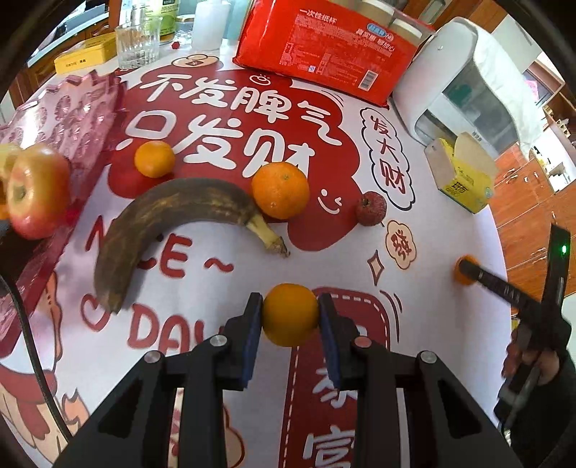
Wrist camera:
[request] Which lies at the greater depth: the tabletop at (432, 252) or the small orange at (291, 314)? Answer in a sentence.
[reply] The tabletop is farther.
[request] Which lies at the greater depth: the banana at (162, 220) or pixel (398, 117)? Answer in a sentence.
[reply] Pixel (398, 117) is farther.
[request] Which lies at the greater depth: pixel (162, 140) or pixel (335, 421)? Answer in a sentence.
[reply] Pixel (162, 140) is farther.
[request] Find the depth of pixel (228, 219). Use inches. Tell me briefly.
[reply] 6.0 inches.
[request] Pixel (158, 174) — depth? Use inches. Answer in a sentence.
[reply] It's about 6.0 inches away.
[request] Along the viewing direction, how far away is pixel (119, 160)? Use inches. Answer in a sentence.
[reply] It's roughly 6.1 inches from the lens.
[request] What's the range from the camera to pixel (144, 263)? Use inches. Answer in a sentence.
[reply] Pixel (144, 263) sits about 5.4 inches away.
